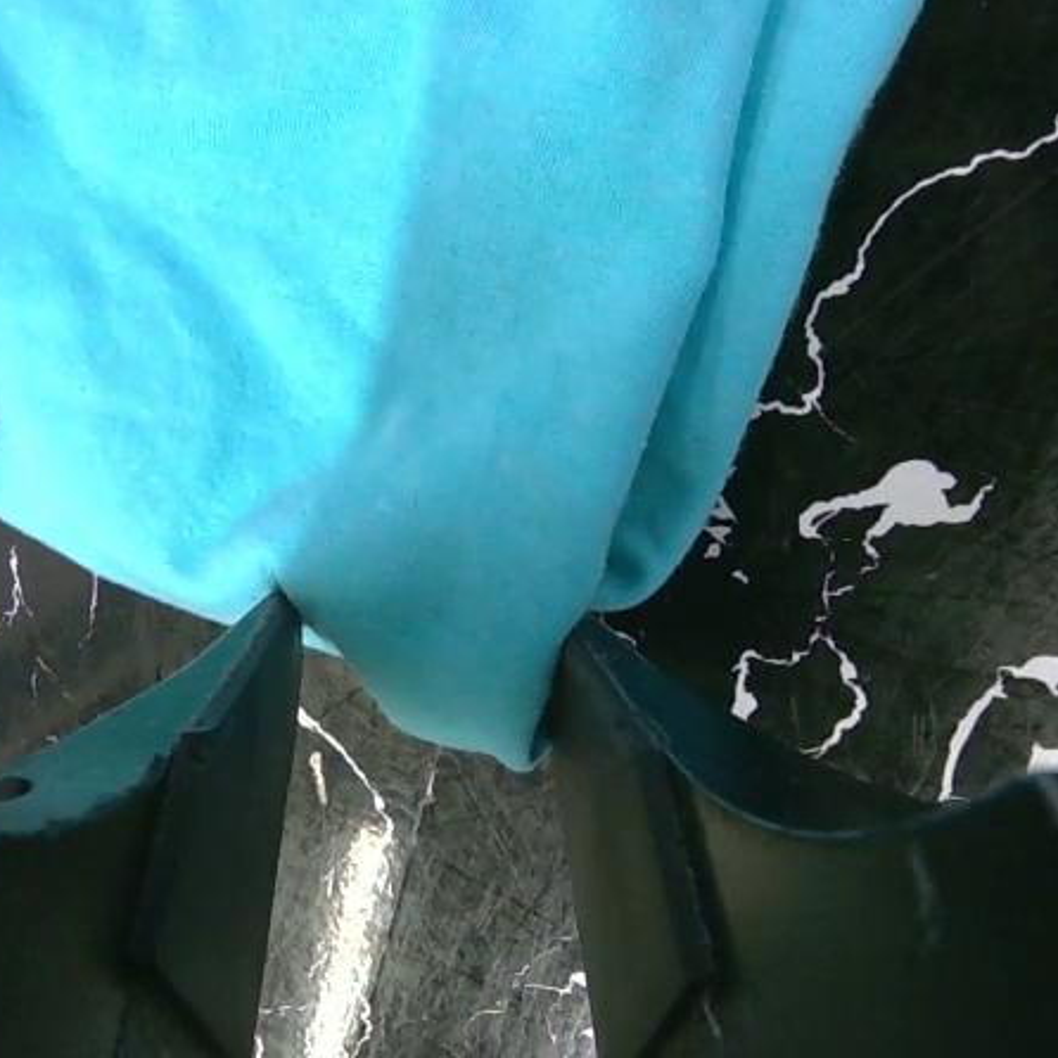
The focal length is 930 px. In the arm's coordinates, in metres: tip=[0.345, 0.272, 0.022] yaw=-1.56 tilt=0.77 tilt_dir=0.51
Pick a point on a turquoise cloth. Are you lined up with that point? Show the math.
Turquoise cloth: at (359, 257)
Spot straight below the gripper: (418, 619)
Error right in the picture ≈ -0.005 m
Error up in the picture ≈ 0.056 m
Picture right, in the arm's axes = (cos(yaw), sin(yaw)) = (cos(-1.56), sin(-1.56)) = (0.011, -1.000)
Picture up, in the arm's axes = (-sin(yaw), cos(yaw)) = (1.000, 0.011)
Move = error right × picture right + error up × picture up = -0.005 × (0.011, -1.000) + 0.056 × (1.000, 0.011) = (0.056, 0.006) m
Goal = tip + move = (0.345, 0.272) + (0.056, 0.006) = (0.401, 0.278) m
Length of the move = √(0.056² + 0.006²) = 0.056 m
Lined up (within 0.02 m)? 0.056 ≥ 0.02, so no
